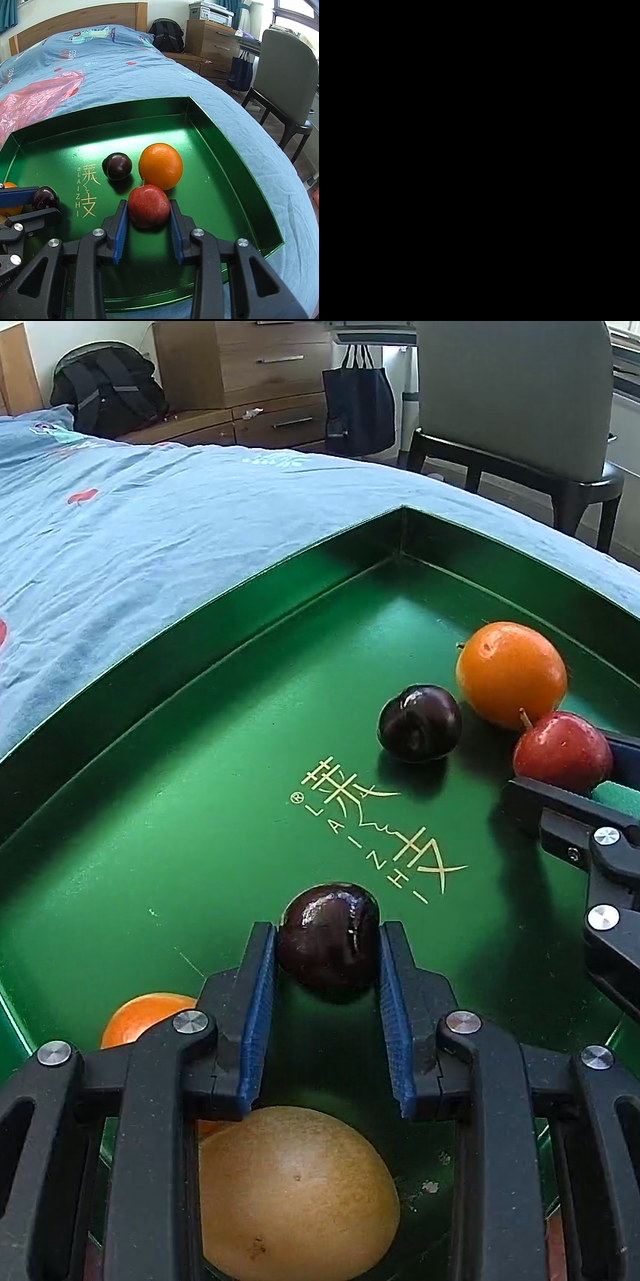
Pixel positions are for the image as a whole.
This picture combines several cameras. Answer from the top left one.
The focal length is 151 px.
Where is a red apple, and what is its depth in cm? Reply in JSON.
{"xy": [148, 206], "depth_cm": 10.2}
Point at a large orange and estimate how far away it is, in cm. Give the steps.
Location: (161, 166)
Edges: (139, 158), (182, 173)
Apparent size = √((182 − 139)² + (173 − 158)²) = 46 px
Physical size ≈ 3.9 cm
Depth = focal length × physical size ÷ apparent size = 151 × 3.9 ÷ 46 = 12.8 cm
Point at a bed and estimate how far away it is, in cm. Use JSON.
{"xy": [108, 64], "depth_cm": 48.7}
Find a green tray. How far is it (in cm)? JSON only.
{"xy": [238, 157], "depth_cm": 12.7}
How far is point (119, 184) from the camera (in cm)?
14.5
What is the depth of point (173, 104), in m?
0.207
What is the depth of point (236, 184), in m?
0.133
